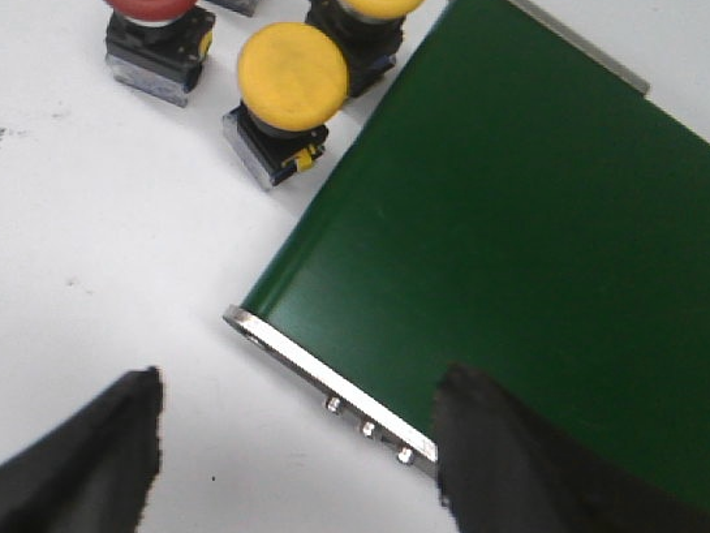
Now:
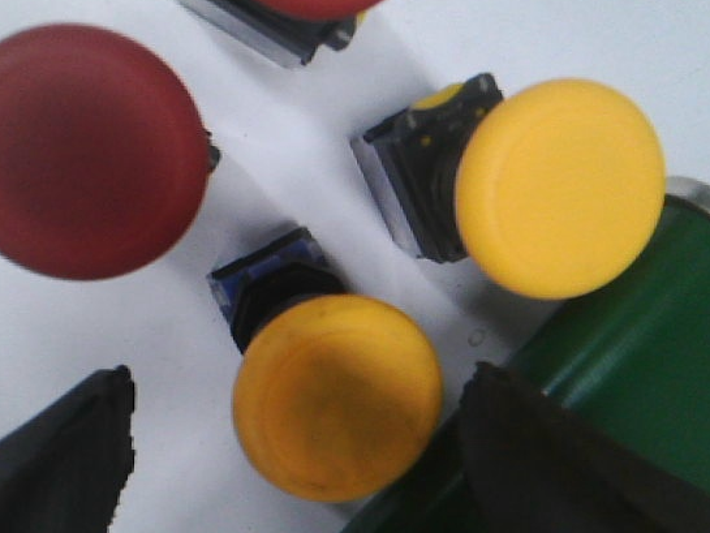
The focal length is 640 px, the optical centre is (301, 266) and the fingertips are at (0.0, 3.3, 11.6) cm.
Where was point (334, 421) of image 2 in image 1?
[288, 74]
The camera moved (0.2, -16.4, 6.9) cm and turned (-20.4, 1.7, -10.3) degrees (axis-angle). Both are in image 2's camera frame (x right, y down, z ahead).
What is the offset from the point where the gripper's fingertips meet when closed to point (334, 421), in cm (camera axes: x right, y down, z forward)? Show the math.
Match in image 1: (288, 74)
Lens distortion: small
Without the rotation = (288, 74) rotated by (20.4, -1.7, 10.3) degrees = (329, -218)
Shift in y = -218 - 421 = -639 px
Pixels from centre = -218 - 266 = -484 px
Depth = (focal length · move down - pixels from centre · move ahead) / shift = (640 · (-16.4) - (-484) · 6.9) / (-639) = (-10496 - (-3339.6)) / (-639) = -7156.4 / (-639) = 11.2 cm
Right of the camera = (x - centre x) · depth / focal length = (334 - 301) · 11.2 / 640 = 0.6 cm
Down from the camera = (y - centre y) · depth / focal length = (421 - 266) · 11.2 / 640 = 2.7 cm
Offset = (right, down, depth) - fingertips = (0.6, 2.7, 11.2) - (0.0, 3.3, 11.6) = (0.6, -0.6, -0.4) cm
Between the fingers? yes
